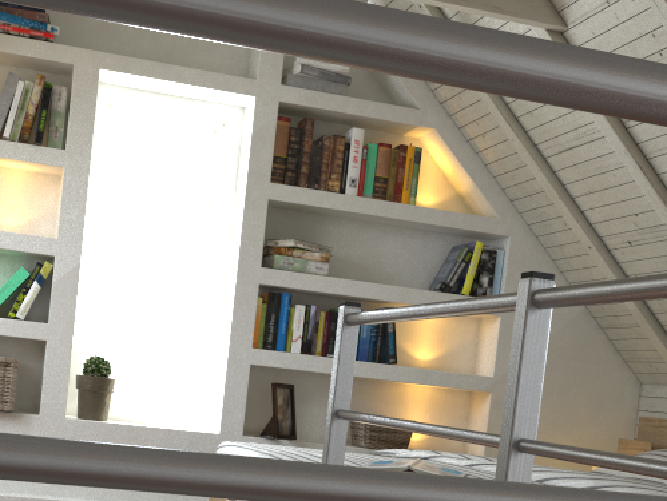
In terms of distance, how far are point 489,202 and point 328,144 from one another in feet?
2.34

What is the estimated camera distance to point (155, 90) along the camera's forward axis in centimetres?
483

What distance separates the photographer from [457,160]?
4.97 m

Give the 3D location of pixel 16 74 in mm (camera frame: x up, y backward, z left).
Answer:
(669, -4720, 1226)

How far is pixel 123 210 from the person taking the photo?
4.94 metres

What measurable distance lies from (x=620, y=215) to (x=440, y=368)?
3.70ft

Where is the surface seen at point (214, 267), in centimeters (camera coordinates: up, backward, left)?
(-7, -488, 49)

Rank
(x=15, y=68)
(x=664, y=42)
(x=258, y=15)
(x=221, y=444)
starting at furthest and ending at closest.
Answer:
(x=15, y=68)
(x=221, y=444)
(x=664, y=42)
(x=258, y=15)

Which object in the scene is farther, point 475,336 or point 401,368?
point 475,336

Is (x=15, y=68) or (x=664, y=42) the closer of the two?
(x=664, y=42)

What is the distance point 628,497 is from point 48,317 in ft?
13.9

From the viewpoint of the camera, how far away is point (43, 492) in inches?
173

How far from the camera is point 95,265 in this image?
4.81m

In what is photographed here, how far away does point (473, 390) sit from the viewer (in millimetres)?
4904

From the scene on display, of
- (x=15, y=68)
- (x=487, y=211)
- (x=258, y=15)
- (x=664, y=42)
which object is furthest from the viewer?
(x=487, y=211)

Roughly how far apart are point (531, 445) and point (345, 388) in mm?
811

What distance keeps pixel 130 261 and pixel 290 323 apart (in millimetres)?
734

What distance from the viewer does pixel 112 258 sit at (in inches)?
193

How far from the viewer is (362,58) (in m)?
0.45

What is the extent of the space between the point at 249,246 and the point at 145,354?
26.4 inches

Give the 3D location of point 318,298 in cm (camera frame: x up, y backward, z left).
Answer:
(-20, -496, 6)

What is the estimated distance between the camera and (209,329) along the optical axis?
15.8ft
